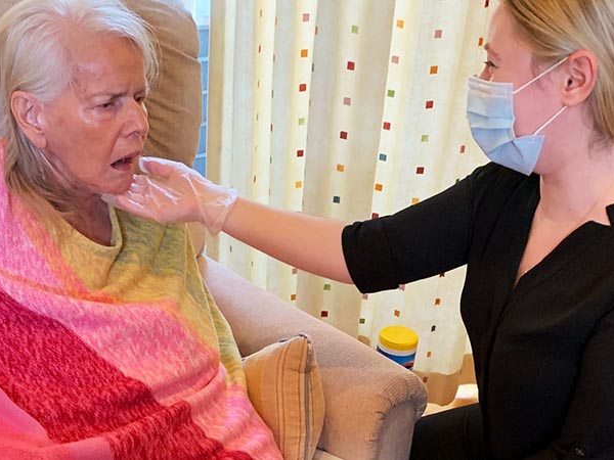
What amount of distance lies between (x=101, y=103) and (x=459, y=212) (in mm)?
618

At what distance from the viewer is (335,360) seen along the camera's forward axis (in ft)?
4.49

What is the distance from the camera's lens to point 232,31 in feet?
5.98

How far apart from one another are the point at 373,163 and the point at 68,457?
3.82 feet

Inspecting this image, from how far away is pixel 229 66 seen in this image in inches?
73.3

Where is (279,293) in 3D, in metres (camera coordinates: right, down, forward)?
(-0.08, 0.18, 2.17)

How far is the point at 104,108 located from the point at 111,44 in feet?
0.31

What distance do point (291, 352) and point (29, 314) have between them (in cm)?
41

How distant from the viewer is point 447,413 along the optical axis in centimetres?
160

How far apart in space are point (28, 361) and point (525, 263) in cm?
78

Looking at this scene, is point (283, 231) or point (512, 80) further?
point (283, 231)

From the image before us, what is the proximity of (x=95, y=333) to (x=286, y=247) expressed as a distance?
0.38 meters

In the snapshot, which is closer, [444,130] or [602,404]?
[602,404]

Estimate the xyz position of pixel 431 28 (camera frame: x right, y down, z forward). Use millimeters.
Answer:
(296, -482, 1807)

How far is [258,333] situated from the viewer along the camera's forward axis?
1.46 metres

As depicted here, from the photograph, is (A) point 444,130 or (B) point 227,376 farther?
(A) point 444,130

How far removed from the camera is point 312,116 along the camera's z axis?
1.94 metres

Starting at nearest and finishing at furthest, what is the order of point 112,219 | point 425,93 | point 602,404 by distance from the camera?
point 602,404 → point 112,219 → point 425,93

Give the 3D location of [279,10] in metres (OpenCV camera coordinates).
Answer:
(-0.06, -0.52, 1.81)

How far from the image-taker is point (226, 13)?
1.80 metres

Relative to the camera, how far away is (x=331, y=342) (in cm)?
141

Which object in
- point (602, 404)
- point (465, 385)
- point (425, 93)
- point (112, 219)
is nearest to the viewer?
point (602, 404)

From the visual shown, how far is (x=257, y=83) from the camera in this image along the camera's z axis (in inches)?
73.6
